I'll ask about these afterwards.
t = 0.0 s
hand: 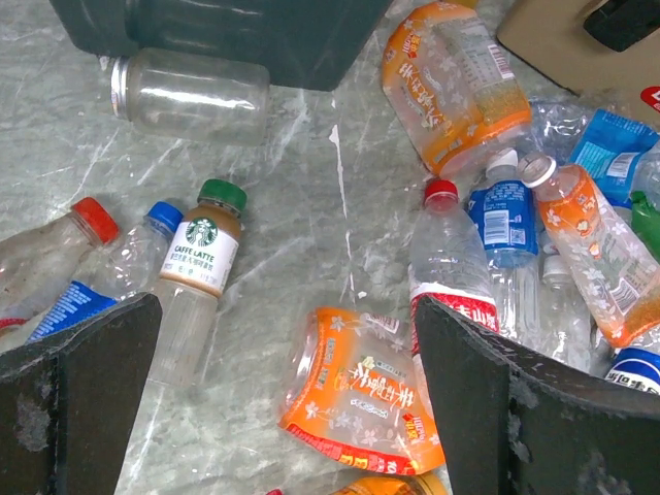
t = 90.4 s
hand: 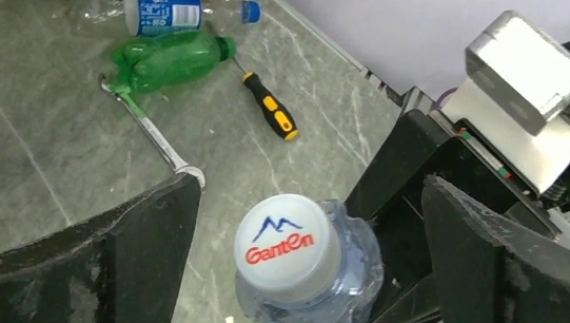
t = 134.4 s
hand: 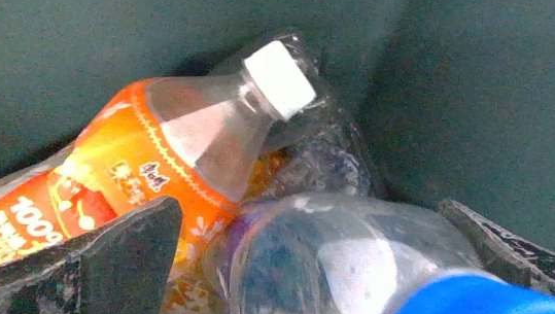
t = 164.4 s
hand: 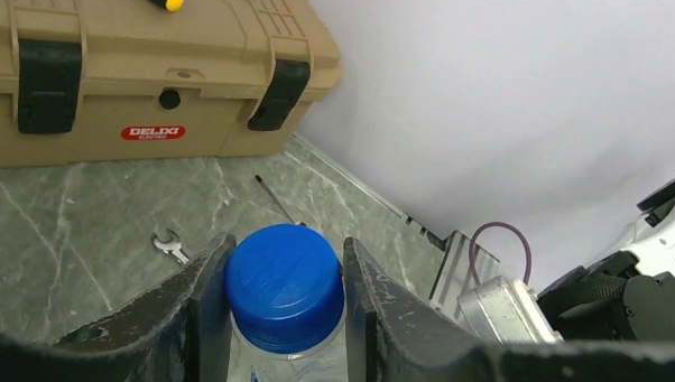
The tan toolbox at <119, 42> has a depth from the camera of 0.457 meters.
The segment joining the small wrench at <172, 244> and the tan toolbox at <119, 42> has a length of 0.242 meters.
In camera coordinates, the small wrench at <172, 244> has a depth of 0.577 meters.
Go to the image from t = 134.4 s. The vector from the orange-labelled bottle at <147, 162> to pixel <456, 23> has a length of 0.158 meters.
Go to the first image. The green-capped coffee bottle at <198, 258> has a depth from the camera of 0.340 meters.
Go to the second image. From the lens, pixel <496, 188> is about 0.192 meters away.
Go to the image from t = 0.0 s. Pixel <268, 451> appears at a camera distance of 0.370 meters.
